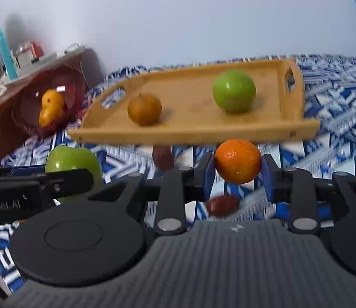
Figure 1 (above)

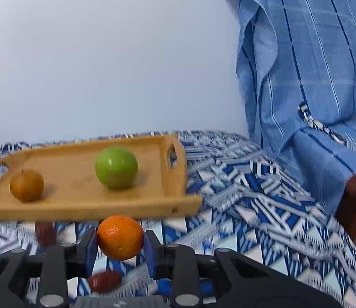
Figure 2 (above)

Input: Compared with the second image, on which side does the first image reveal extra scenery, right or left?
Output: left
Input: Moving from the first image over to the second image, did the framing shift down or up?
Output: up
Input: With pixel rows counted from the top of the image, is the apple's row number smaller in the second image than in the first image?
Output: no
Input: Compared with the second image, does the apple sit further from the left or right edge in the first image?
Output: left
